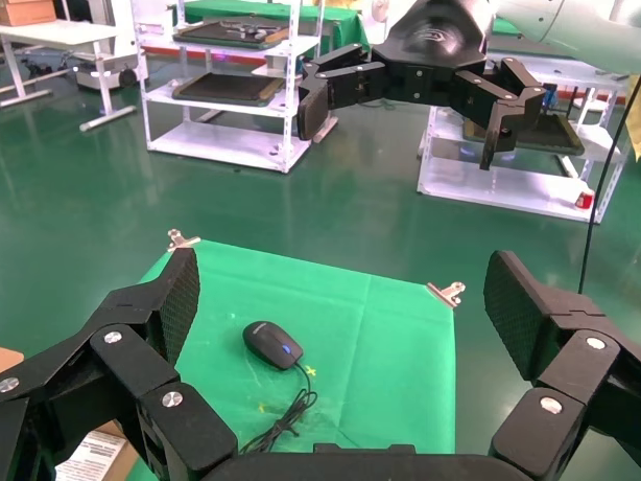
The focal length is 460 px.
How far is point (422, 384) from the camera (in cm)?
58.9
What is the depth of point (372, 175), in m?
2.389
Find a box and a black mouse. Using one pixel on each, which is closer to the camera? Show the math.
Box: at (10, 7), depth ≈ 268.0 cm
Black mouse: at (268, 340), depth ≈ 60.7 cm
Comparison: 60.7 < 268.0
Closer: black mouse
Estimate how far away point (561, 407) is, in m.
0.083
